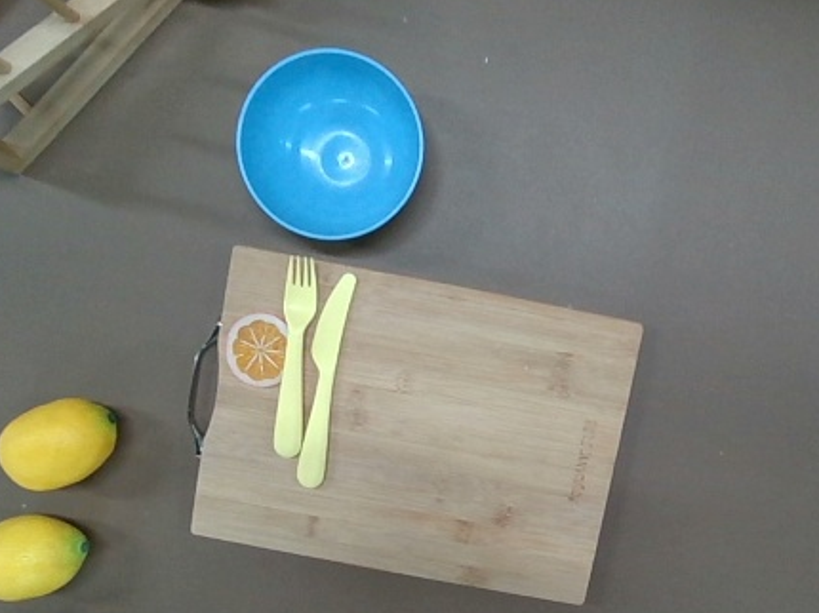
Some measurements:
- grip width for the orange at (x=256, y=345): 1.8 inches
